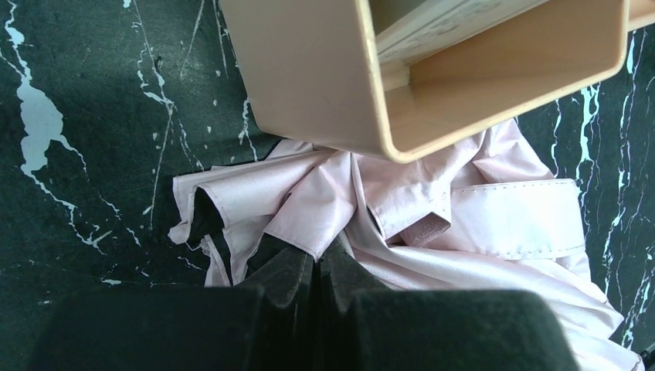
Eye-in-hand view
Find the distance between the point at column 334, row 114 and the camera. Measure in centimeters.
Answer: 7.4 cm
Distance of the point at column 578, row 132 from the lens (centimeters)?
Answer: 24.4 cm
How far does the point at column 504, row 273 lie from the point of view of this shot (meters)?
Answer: 0.120 m
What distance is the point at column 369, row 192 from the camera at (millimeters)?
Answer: 118 mm
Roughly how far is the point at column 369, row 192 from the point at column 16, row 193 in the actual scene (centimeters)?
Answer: 11.8 cm
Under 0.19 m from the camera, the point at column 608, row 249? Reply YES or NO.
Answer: NO
